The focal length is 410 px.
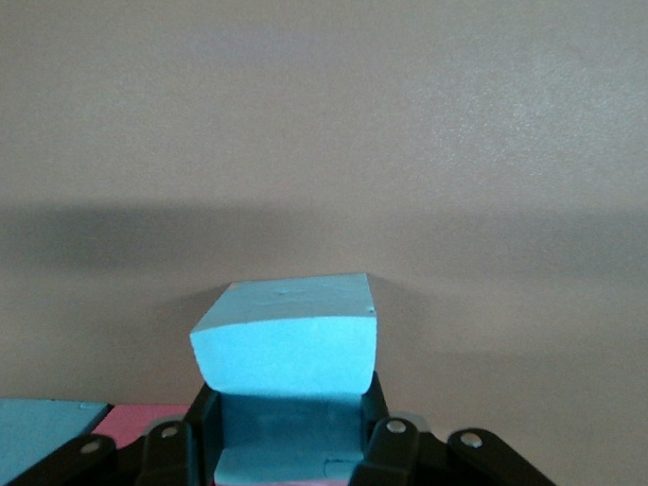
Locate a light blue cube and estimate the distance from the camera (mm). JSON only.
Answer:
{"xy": [286, 340], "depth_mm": 130}

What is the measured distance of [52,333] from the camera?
201 millimetres

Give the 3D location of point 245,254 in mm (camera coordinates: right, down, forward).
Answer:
(-36, 5, 190)

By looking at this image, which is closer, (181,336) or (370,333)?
(370,333)

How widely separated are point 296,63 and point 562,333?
0.173 metres

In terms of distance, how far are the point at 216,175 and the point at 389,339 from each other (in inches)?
4.34

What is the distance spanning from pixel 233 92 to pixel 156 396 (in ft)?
0.497

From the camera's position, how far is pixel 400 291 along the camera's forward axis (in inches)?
7.50

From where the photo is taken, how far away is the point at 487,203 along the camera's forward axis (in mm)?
183

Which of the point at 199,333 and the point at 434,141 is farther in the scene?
the point at 434,141

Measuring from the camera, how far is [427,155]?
180mm

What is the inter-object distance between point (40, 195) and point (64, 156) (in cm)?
2.2

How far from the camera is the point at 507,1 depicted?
0.555 feet

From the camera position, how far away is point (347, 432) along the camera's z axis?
0.446 feet

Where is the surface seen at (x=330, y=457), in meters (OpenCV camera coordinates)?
(0.002, 0.072, 0.138)

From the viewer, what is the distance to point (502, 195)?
18.2 cm

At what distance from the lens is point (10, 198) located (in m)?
0.190

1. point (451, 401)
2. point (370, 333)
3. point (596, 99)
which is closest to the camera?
point (370, 333)
